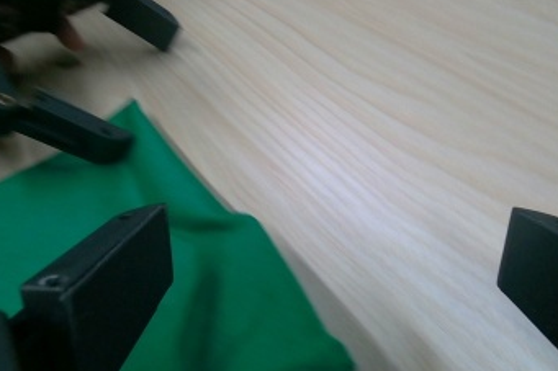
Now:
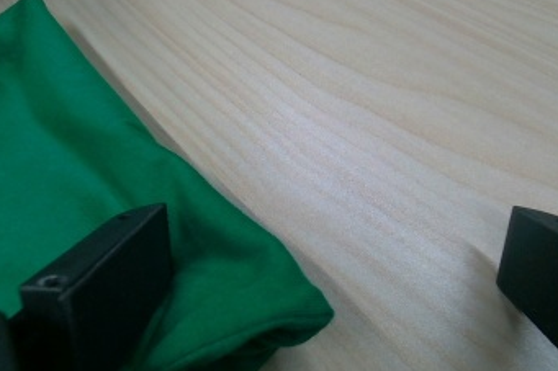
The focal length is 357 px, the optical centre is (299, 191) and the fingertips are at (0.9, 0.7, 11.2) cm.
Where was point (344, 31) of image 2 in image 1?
[418, 103]
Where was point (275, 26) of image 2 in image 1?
[361, 97]
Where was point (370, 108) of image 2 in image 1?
[443, 168]
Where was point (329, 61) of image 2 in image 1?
[409, 128]
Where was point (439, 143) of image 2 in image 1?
[499, 198]
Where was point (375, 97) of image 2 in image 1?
[446, 159]
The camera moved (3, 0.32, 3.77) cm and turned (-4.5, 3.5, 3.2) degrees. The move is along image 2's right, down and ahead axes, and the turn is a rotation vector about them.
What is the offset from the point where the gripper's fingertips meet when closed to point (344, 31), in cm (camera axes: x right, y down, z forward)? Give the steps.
Match in image 1: (418, 103)
Lens distortion: small
With the camera's turn undone = (418, 103) rotated by (4.5, -3.5, -3.2) degrees = (391, 68)
Disparity in x = 391 - 344 = 47 px
Pixels from centre = 391 - 299 = 92 px
Depth = (focal length · move right - pixels from centre · move ahead) / disparity = (357 · 3 - 92 · 3.77) / 47 = (1071 - 346.84) / 47 = 724.16 / 47 = 15.4 cm
Right of the camera = (x - centre x) · depth / focal length = (344 - 299) · 15.4 / 357 = 1.9 cm
Down from the camera = (y - centre y) · depth / focal length = (31 - 191) · 15.4 / 357 = -6.9 cm
Offset = (right, down, depth) - fingertips = (1.9, -6.9, 15.4) - (0.9, 0.7, 11.2) = (1.0, -7.6, 4.2) cm
Is that point where the fingertips would close? no
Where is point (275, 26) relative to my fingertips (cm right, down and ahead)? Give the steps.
Match in image 1: (361, 97)
Lens distortion: small
With the camera's turn undone = (361, 97) rotated by (4.5, -3.5, -3.2) degrees = (334, 64)
Disparity in x = 334 - 275 = 59 px
Pixels from centre = 334 - 299 = 35 px
Depth = (focal length · move right - pixels from centre · move ahead) / disparity = (357 · 3 - 35 · 3.77) / 59 = (1071 - 131.95) / 59 = 939.05 / 59 = 15.9 cm
Right of the camera = (x - centre x) · depth / focal length = (275 - 299) · 15.9 / 357 = -1.1 cm
Down from the camera = (y - centre y) · depth / focal length = (26 - 191) · 15.9 / 357 = -7.3 cm
Offset = (right, down, depth) - fingertips = (-1.1, -7.3, 15.9) - (0.9, 0.7, 11.2) = (-2.0, -8.0, 4.7) cm
Is that point where the fingertips would close? no
